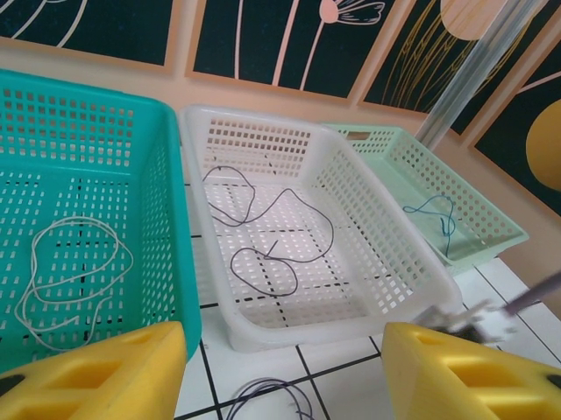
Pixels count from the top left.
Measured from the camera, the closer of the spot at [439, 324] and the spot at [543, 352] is the spot at [439, 324].
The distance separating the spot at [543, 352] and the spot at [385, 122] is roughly 510 mm.
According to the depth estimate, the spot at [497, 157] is 715 mm from the camera.
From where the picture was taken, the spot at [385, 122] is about 774 mm away.
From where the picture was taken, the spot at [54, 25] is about 425 mm away.
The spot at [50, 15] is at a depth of 417 mm.
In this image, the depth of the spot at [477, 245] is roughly 639 mm.
